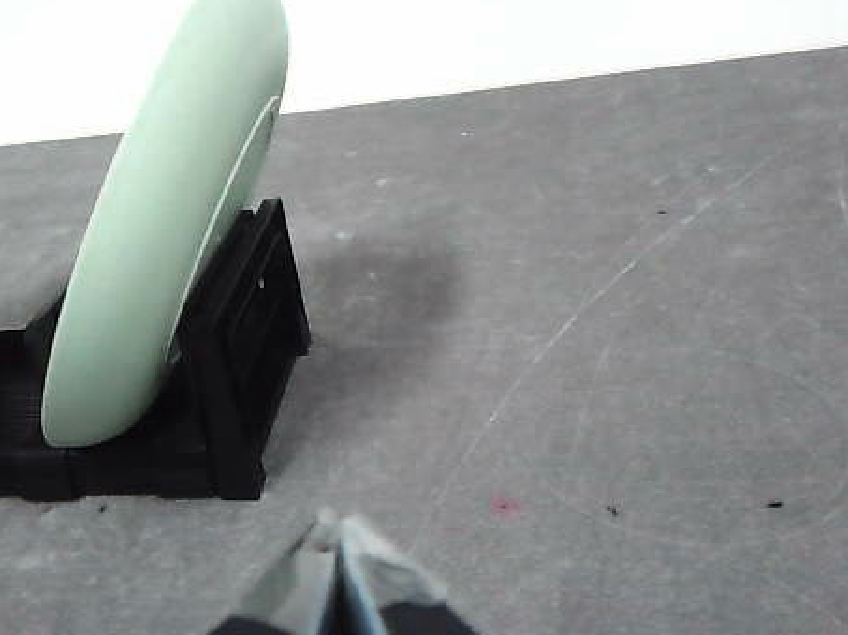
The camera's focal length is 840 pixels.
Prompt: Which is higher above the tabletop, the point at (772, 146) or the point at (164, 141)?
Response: the point at (164, 141)

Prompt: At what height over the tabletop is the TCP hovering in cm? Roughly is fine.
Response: approx. 12 centimeters

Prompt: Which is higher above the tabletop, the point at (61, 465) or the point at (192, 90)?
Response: the point at (192, 90)

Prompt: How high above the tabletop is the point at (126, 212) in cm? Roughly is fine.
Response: approx. 13 centimeters

